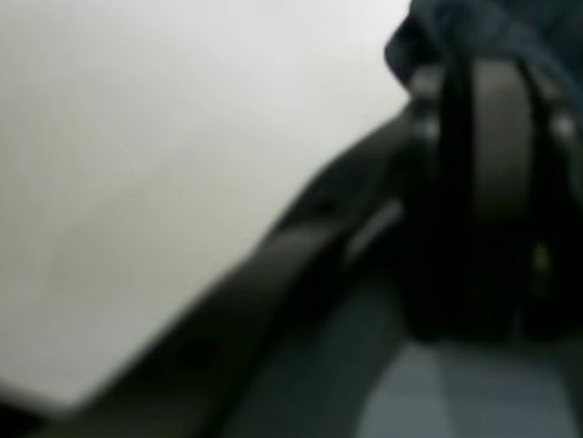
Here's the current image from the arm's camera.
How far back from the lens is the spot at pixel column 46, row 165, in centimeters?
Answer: 21.1cm
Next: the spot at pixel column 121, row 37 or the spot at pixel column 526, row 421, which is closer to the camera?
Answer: the spot at pixel column 526, row 421
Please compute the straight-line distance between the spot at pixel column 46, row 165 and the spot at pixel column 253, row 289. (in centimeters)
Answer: 15.1cm
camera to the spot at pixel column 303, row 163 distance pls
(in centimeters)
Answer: 20.4cm
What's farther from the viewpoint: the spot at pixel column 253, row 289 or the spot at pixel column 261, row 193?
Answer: the spot at pixel column 261, row 193
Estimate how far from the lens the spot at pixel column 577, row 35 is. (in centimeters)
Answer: 20.4cm
